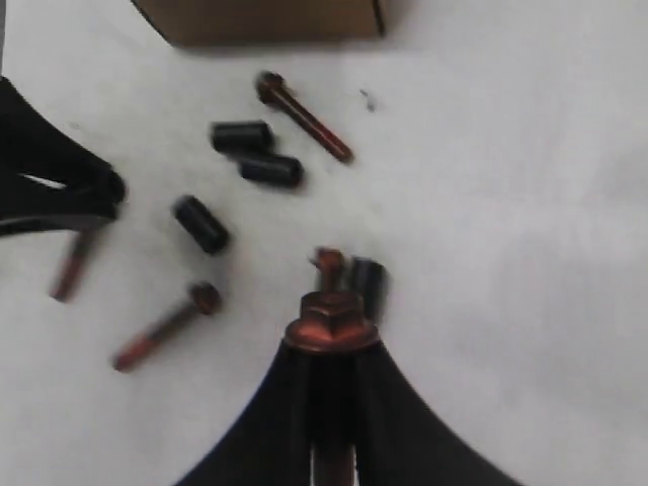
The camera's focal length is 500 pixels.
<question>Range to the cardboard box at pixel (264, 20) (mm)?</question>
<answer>271 millimeters</answer>
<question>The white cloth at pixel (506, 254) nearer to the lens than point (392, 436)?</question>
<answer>no</answer>
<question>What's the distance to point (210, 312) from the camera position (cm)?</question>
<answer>24.9 centimeters</answer>
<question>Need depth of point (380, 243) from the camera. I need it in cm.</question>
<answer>24.6 centimeters</answer>
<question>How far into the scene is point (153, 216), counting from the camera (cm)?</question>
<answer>26.6 centimeters</answer>
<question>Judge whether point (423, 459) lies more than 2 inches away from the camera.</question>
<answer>yes</answer>
